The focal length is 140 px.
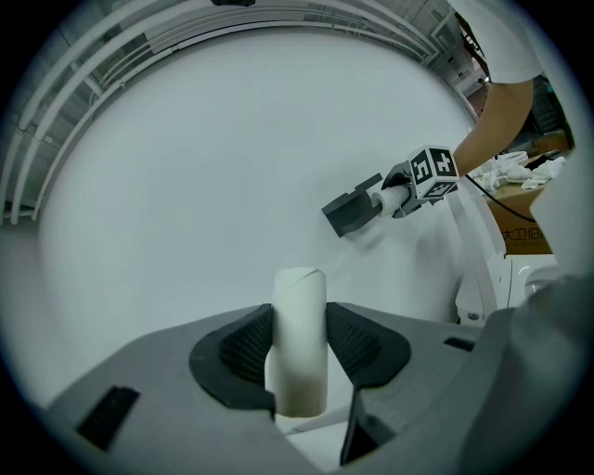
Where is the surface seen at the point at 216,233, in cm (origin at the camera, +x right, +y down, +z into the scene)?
(-21.8, -0.3, 33.6)

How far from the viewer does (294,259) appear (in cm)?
36.9

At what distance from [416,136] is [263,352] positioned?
98.4 cm

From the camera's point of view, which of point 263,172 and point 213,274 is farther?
point 263,172

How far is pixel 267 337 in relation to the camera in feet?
0.274

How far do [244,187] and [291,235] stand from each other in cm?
18.3

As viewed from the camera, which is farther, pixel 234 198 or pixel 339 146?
pixel 339 146

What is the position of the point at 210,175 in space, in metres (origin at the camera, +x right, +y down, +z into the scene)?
(-0.254, -0.167, 0.340)

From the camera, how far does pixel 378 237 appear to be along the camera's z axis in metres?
0.420

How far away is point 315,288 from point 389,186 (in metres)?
0.370

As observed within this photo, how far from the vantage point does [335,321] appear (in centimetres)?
7.9

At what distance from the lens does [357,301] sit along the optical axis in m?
0.393

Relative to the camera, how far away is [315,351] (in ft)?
0.262

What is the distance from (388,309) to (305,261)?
358 mm

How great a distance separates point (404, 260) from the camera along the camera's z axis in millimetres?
437

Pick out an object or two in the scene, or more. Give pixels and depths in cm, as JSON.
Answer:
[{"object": "bare cardboard tube", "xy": [298, 339], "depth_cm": 8.1}]

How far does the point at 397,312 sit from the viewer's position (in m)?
0.420

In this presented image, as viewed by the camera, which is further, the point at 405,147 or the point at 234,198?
the point at 405,147
